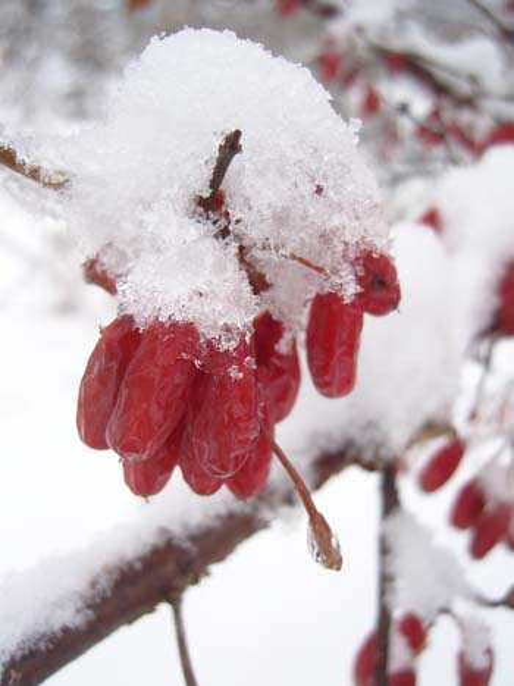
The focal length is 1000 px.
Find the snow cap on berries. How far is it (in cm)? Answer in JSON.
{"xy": [260, 185], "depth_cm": 7.2}
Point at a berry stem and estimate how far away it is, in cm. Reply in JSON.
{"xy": [315, 516], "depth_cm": 7.2}
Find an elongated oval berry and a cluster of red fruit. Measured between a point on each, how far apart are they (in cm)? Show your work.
Elongated oval berry: at (225, 414), depth ≈ 7.2 cm
Cluster of red fruit: at (216, 390), depth ≈ 7.3 cm
Gap across the image ≈ 0.2 cm
Depth gap = 7.3 − 7.2 = 0.1 cm
Total distance = √(gap across the image² + depth gap²) = √(0.2² + 0.1²) = 0.2 cm
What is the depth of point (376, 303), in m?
0.081
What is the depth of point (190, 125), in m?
0.073
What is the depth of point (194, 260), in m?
0.071
